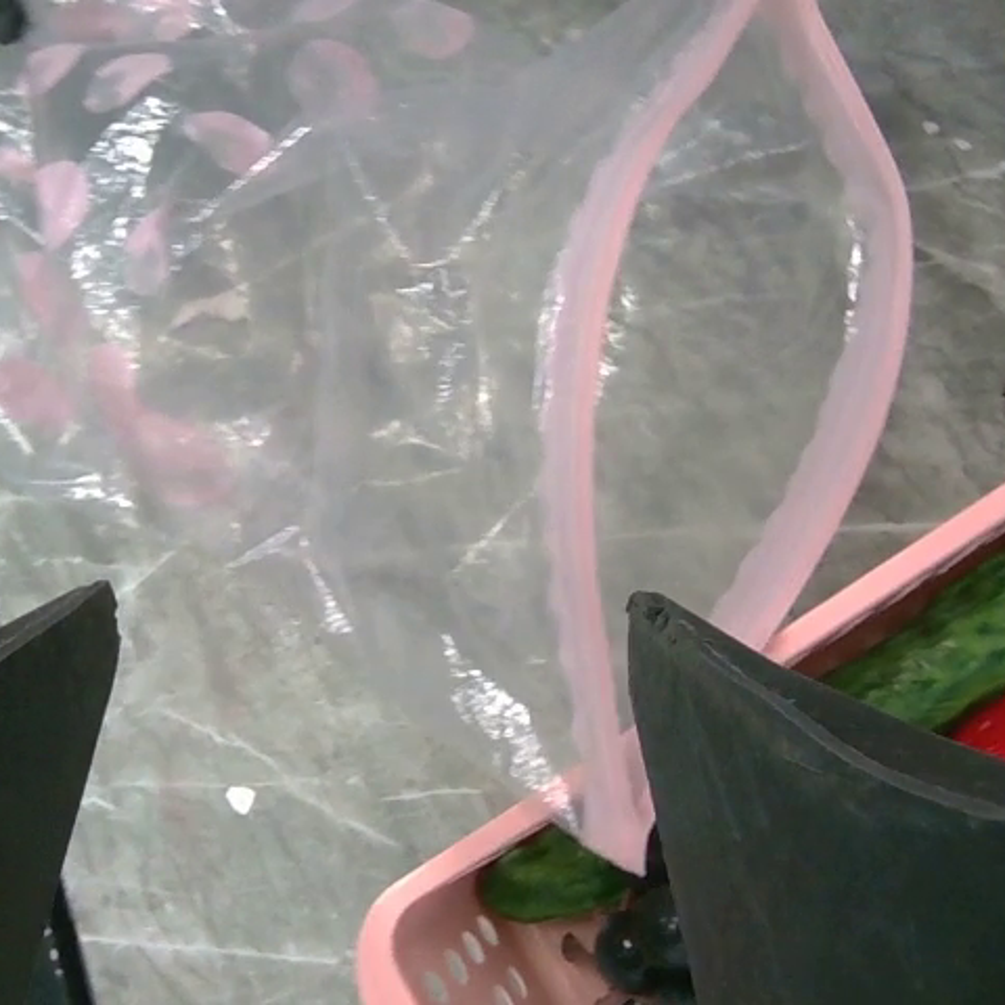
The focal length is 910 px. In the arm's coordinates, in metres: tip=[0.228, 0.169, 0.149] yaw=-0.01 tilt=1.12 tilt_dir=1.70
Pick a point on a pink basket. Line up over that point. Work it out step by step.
Pink basket: at (440, 957)
Spot straight below the gripper: (514, 659)
Offset right in the image ≈ -0.009 m
Offset up in the image ≈ -0.072 m
Image right, in the arm's axes = (cos(yaw), sin(yaw)) = (cos(-0.01), sin(-0.01)) = (1.000, -0.010)
Image up, in the arm's axes = (-sin(yaw), cos(yaw)) = (0.010, 1.000)
Move = offset right · image right + offset up · image up = -0.009 · (1.000, -0.010) + (-0.072) · (0.010, 1.000) = (-0.010, -0.072) m
Target = tip + move = (0.228, 0.169) + (-0.010, -0.072) = (0.218, 0.097) m
Length of the move = √((-0.010)² + (-0.072)²) = 0.073 m
Lined up to begin with (within 0.02 m)? 0.073 ≥ 0.02, so no
